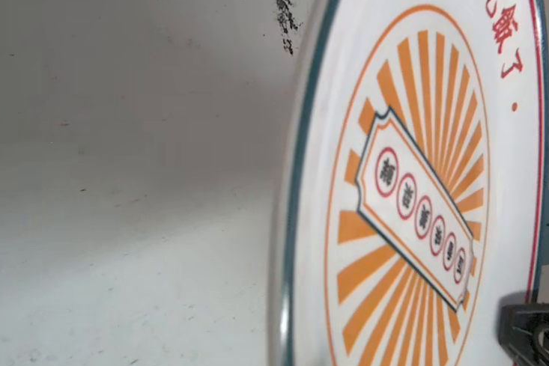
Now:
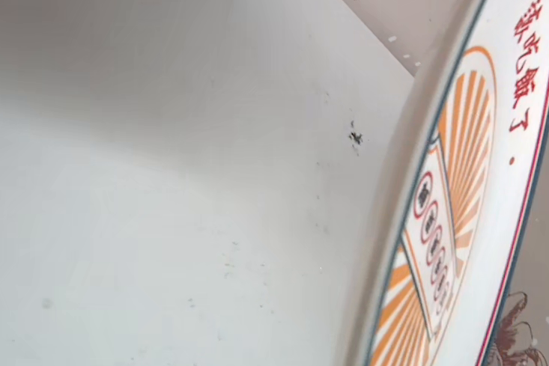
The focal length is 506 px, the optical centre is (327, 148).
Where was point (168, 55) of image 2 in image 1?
out of view
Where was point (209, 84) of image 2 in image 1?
out of view
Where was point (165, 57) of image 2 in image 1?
out of view
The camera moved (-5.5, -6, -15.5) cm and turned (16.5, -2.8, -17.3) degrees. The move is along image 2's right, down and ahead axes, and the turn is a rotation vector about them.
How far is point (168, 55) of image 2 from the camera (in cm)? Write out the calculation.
In image 1: out of view, so can't triangulate
Depth ≈ 32.2 cm
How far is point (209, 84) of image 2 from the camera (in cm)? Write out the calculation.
In image 1: out of view, so can't triangulate
Depth ≈ 35.1 cm
